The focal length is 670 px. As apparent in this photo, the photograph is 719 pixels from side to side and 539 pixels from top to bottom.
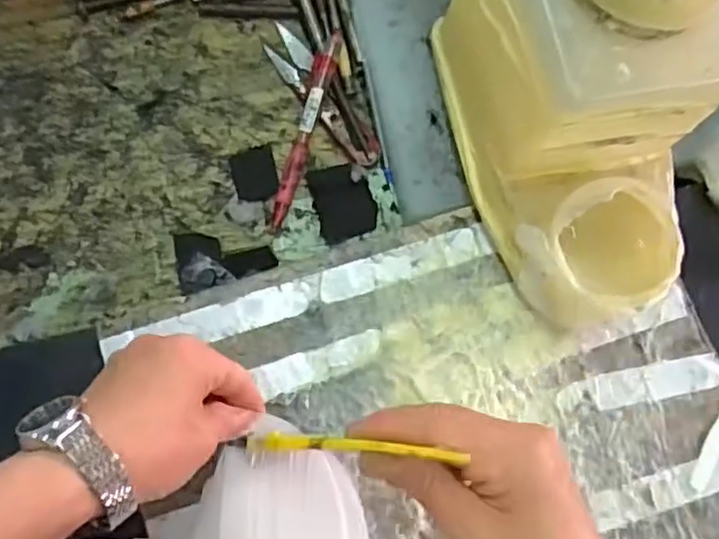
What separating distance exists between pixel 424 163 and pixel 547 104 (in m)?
0.11

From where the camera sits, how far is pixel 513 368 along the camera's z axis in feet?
1.30

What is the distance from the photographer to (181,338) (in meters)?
0.31

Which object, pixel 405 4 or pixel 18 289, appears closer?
pixel 18 289

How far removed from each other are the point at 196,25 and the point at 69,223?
0.16m

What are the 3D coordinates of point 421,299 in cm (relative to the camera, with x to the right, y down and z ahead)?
(3.6, 1.8, 39.8)

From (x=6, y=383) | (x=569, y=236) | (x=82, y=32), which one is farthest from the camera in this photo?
(x=82, y=32)

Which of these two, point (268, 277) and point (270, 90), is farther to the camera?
point (270, 90)

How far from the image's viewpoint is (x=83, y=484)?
0.25 metres

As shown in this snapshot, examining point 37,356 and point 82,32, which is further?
point 82,32

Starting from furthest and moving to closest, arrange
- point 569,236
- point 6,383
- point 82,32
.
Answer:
1. point 82,32
2. point 569,236
3. point 6,383

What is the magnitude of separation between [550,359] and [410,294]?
90mm

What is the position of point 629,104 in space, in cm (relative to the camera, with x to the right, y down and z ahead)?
(12.5, -7.7, 32.1)

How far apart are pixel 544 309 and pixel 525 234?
0.153 feet

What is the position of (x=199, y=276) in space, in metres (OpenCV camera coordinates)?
(-0.099, 0.004, 0.410)

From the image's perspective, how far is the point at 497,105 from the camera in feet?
1.21

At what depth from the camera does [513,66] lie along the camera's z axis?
342mm

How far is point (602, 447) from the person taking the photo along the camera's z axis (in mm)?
393

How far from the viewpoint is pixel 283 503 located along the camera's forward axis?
0.35 metres

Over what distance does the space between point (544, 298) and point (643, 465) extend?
0.11 m

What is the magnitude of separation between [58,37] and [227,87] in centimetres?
12.2

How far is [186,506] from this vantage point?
354mm

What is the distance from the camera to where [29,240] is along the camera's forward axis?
41.1 cm
